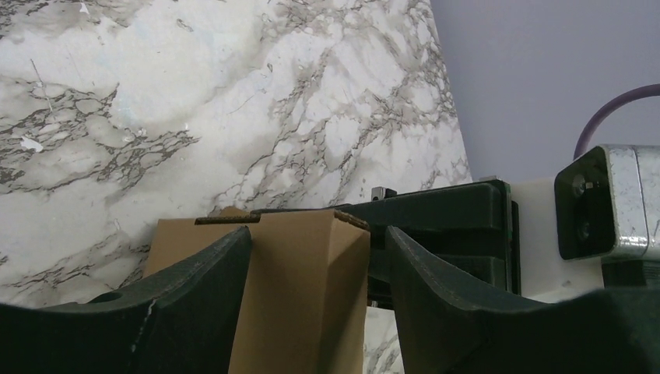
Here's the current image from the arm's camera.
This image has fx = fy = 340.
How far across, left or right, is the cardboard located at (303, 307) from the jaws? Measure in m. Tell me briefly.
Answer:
0.004 m to the left.
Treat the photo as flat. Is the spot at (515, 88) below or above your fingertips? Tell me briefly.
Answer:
In the photo, the spot at (515, 88) is above the fingertips.
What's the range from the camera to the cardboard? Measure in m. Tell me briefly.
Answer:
Around 0.131 m.
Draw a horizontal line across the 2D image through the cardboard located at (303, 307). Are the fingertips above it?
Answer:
Yes.
